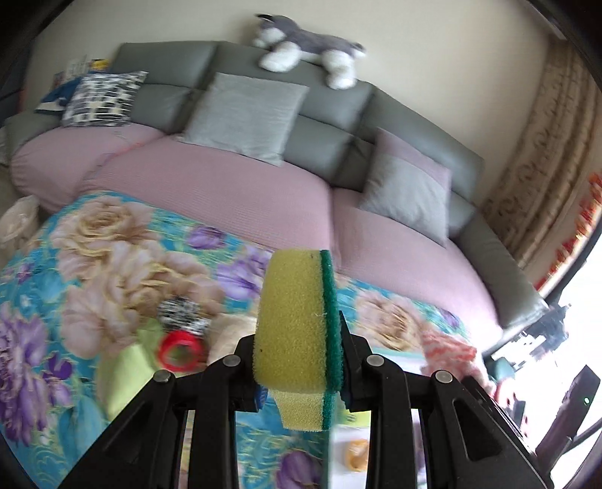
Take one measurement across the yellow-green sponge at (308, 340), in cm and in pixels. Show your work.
Real size ≈ 2.9 cm
Edges: (254, 340), (340, 340)
Apparent size = 340 − 254 = 86 px
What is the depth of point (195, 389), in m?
0.07
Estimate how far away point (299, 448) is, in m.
0.20
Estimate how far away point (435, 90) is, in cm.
82.4
